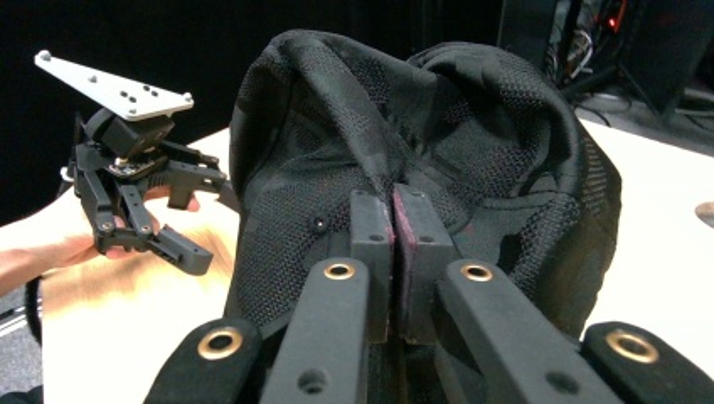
Q1. Camera-to-surface at (561,214) range? Roughly is fine. Write numbers in words.
A1. eleven centimetres

Q2. What is the distance between the camera and the surface at (59,216)? Roughly is fine. Write numbers in words.
A2. thirty centimetres

Q3. Say the depth of the surface at (607,366). Roughly is fine. Write numbers in words.
A3. five centimetres

Q4. In three-dimensional space, how far apart are the surface at (69,212) and the surface at (632,295)? Roughly is fine. Write numbers in words.
A4. forty-five centimetres

